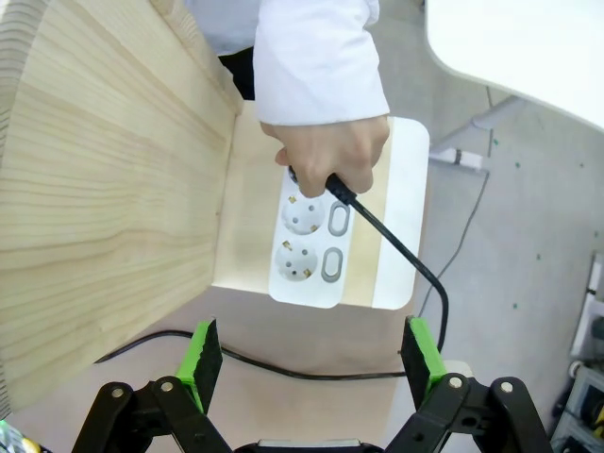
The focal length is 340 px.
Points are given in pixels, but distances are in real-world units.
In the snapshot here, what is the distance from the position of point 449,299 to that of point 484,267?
0.650 ft

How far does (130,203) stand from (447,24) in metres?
0.466

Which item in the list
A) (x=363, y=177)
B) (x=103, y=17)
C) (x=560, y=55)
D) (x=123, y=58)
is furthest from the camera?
(x=560, y=55)

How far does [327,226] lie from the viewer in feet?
0.997

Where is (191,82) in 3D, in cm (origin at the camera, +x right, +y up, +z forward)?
(-7.8, 10.5, 21.4)

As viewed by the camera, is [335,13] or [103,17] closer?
[103,17]

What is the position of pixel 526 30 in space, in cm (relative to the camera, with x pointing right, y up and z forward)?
(35.0, 31.8, 38.4)

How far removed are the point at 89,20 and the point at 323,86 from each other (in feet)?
0.440

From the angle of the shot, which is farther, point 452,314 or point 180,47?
point 452,314

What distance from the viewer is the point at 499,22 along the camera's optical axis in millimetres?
386

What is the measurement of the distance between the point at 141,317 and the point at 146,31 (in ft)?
0.549

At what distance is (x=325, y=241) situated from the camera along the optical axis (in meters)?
0.304

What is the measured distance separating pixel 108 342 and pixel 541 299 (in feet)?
5.293

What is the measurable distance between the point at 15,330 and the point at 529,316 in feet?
5.376

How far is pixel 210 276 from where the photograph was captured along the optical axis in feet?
1.128

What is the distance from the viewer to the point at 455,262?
4.134 feet

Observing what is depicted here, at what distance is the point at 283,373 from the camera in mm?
400

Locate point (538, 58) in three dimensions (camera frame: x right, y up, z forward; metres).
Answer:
(0.362, 0.269, 0.385)

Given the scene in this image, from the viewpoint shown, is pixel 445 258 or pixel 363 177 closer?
pixel 363 177

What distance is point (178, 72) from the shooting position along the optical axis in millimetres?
192

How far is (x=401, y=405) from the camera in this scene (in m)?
1.231

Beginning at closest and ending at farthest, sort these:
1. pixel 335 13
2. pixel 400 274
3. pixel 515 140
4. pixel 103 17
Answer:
pixel 103 17, pixel 335 13, pixel 400 274, pixel 515 140

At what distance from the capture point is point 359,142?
0.685ft
